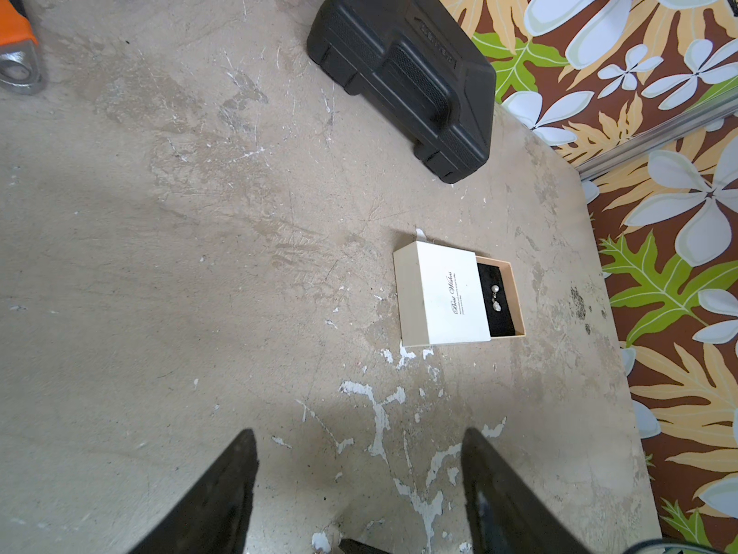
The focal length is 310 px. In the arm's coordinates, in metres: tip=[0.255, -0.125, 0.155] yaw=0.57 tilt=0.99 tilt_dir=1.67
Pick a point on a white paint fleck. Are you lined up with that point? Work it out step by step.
White paint fleck: at (350, 387)
Where the gripper would land if it went straight down: (239, 423)
Gap right in the image: about 0.085 m
Gap up in the image: about 0.023 m
Image right, in the arm's axes = (cos(yaw), sin(yaw)) = (cos(0.57), sin(0.57)) = (0.842, 0.540)
Image up, in the arm's axes = (-sin(yaw), cos(yaw)) = (-0.540, 0.842)
Move = gap right * image right + gap up * image up = 0.085 * (0.842, 0.540) + 0.023 * (-0.540, 0.842) = (0.059, 0.065) m
Target = tip + move = (0.255, -0.125) + (0.059, 0.065) = (0.314, -0.060) m
Length of the move = sqrt(0.059^2 + 0.065^2) = 0.088 m
Lined up (within 0.02 m)? 0.088 >= 0.02, so no
